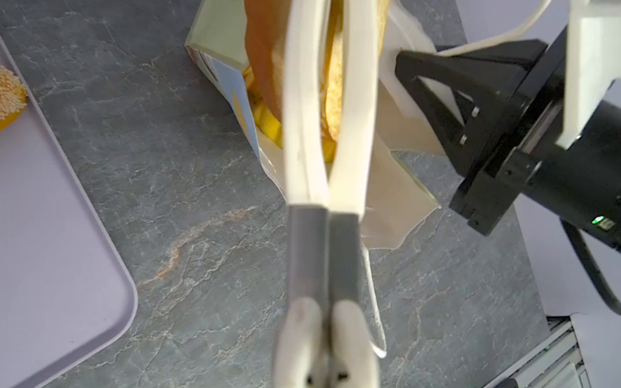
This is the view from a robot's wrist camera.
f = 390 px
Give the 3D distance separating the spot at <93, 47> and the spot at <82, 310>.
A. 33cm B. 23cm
B. 23cm
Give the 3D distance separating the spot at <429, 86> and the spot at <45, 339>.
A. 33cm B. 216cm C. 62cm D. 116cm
A. 33cm
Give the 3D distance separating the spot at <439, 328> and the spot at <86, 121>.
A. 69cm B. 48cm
B. 48cm
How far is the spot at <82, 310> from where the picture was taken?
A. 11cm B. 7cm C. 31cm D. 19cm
C. 31cm
